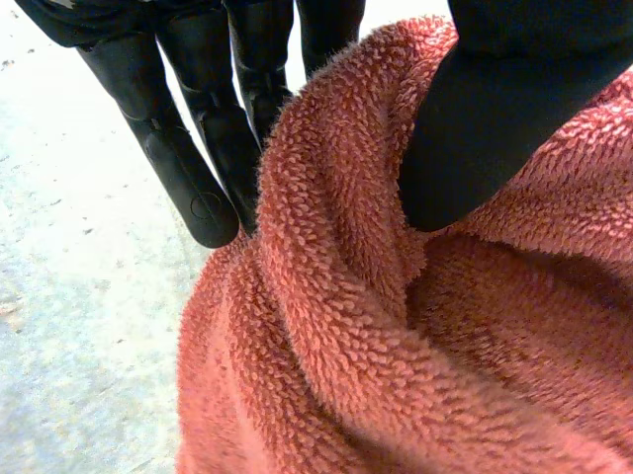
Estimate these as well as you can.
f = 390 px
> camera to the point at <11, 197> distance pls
about 544 mm
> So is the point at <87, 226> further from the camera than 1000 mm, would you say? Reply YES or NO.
NO
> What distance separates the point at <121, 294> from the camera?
about 578 mm
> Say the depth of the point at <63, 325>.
about 536 mm
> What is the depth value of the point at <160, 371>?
about 577 mm
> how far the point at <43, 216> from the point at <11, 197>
about 47 mm
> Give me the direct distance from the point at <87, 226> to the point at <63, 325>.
about 146 mm
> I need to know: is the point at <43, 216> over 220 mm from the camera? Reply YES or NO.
YES
